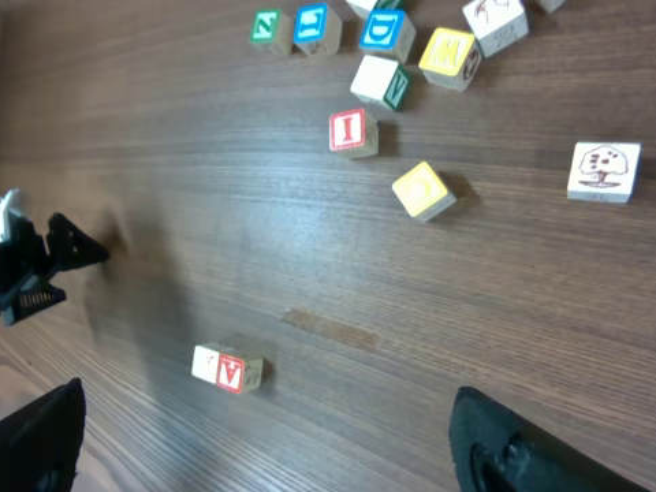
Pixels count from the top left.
Question: How far across, left or right, is the yellow block located at (450,47) from the jaws (centimetres)? A rough figure will do.
Answer: right 13

Question: Across and up/down, how far is the pale block located at (604,168) from where the TCP is pointing (centimetres)? A rough figure will do.
Answer: right 19, then up 1

Question: How far back from the lens is the pale block located at (604,168) (centimetres)? A rough figure will do. Number only.
Answer: 25

Question: Distance from the jaw tips to the yellow block located at (450,47) along the approach axis (centimetres)? A rough figure will do. Number only.
Answer: 27

